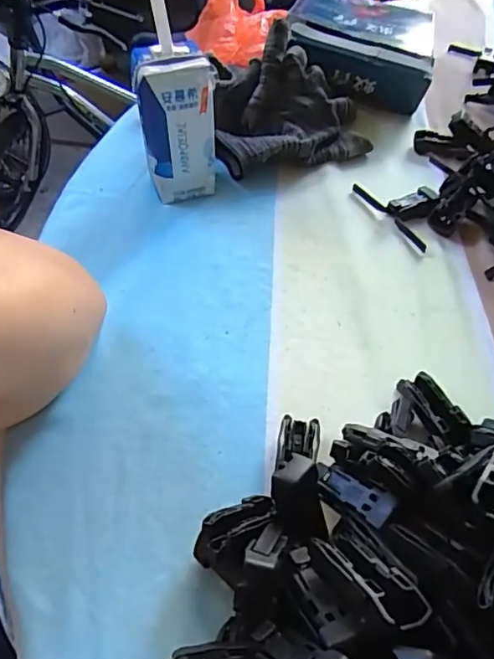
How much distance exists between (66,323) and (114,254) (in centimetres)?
15.3

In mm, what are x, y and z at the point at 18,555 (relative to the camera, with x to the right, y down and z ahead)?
(-106, 104, 248)

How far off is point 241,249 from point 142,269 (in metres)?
0.072

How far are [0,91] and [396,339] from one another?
4.276 feet

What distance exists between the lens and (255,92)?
447 millimetres

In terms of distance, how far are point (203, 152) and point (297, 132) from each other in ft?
0.298

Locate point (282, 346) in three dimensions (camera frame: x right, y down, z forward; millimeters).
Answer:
(22, 10, 334)

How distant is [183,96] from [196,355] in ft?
0.578

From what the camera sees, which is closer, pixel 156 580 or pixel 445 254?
pixel 156 580

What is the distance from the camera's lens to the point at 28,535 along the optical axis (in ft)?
0.836

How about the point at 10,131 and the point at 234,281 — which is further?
the point at 10,131

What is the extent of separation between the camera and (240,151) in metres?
0.430

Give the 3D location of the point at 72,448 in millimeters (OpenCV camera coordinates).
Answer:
(-93, 63, 286)

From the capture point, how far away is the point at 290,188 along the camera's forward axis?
17.53 inches

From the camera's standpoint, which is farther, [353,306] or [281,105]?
[281,105]

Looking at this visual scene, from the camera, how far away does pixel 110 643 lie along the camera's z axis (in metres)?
0.228

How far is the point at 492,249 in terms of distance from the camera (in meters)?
0.403

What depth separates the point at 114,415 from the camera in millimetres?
299

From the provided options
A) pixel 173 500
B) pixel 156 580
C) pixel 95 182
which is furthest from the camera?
pixel 95 182

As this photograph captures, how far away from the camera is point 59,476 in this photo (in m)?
0.276

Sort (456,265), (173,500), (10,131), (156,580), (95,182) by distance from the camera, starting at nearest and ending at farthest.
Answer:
(156,580)
(173,500)
(456,265)
(95,182)
(10,131)

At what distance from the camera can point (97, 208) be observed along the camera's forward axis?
42.0 cm

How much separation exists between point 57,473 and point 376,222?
288 mm
